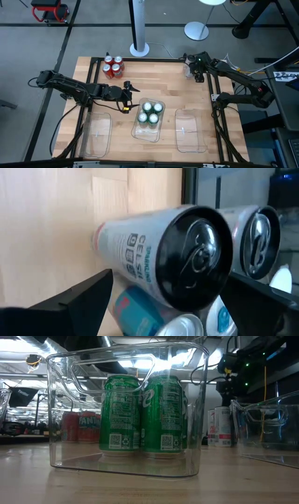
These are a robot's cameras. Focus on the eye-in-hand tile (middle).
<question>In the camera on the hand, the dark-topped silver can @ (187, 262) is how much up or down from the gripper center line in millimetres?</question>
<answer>up: 17</answer>
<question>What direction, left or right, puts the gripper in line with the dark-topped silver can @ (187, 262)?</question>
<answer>right</answer>
